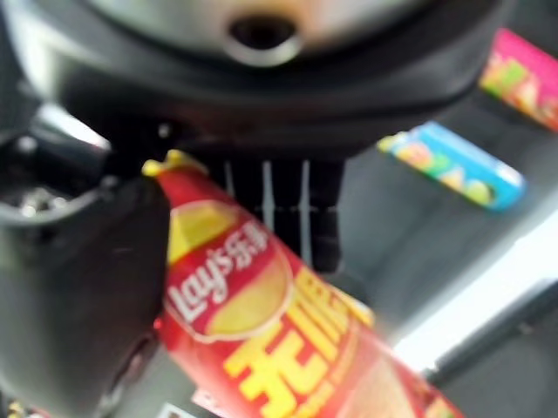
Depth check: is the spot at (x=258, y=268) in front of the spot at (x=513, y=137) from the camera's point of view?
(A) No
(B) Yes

B

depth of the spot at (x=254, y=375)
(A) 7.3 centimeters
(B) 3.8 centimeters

A

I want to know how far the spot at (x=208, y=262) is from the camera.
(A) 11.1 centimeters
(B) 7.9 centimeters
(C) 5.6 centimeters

B

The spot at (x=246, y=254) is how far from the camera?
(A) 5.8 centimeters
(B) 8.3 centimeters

B

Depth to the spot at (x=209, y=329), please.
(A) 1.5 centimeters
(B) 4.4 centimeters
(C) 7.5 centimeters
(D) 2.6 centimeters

C

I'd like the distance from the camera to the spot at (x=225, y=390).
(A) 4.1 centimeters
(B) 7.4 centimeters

B

